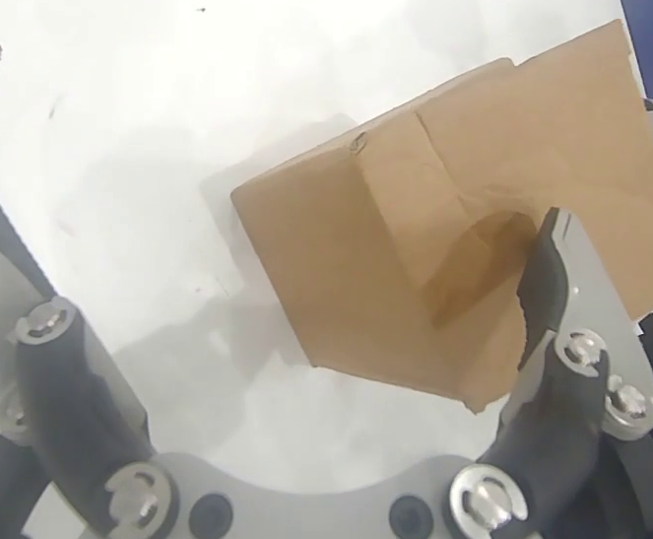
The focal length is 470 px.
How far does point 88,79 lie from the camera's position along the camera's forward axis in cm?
14.9

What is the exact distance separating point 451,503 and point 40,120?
0.153 m

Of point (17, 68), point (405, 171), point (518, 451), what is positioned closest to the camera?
point (518, 451)

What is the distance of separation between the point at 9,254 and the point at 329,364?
0.123 metres

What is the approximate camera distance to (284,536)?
6.2 centimetres

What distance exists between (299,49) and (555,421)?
0.180 metres

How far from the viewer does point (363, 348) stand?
0.157 metres

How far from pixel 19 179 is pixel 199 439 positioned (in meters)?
0.105

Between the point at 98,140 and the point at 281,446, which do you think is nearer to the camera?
the point at 98,140

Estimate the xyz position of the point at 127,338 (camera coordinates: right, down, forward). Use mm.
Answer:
(-65, 23, 157)

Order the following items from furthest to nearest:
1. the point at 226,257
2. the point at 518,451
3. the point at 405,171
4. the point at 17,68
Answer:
1. the point at 226,257
2. the point at 17,68
3. the point at 405,171
4. the point at 518,451

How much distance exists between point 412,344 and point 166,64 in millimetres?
131

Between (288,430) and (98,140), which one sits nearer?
(98,140)

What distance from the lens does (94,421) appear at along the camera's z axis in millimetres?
73

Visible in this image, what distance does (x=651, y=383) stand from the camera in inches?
3.41

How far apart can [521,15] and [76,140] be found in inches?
12.12

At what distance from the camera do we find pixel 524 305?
11.2 cm

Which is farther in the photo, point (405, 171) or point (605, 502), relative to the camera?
point (405, 171)

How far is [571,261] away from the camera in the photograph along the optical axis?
10.2 centimetres

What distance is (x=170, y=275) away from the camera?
0.545 ft

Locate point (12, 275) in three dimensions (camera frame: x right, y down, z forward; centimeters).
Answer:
(-5.4, 0.1, 7.9)

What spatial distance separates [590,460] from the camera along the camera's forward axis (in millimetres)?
73

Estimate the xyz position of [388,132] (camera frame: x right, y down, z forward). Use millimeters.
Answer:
(16, -34, 115)
